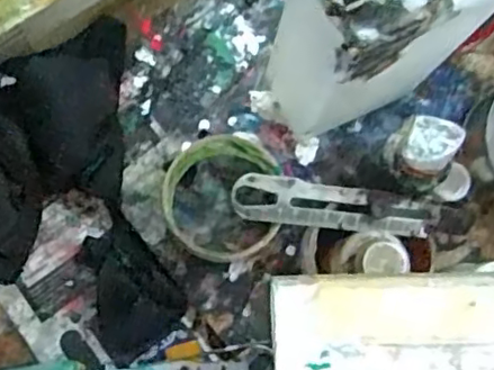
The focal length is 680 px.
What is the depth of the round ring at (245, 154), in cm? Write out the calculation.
Endpoints: (220, 134), (220, 263)
Real size ≈ 9.1 cm
Size in the image = 263 - 134 = 129 px
Depth = focal length * real size / size in the image = 680 * 9.1 / 129 = 48.0 cm
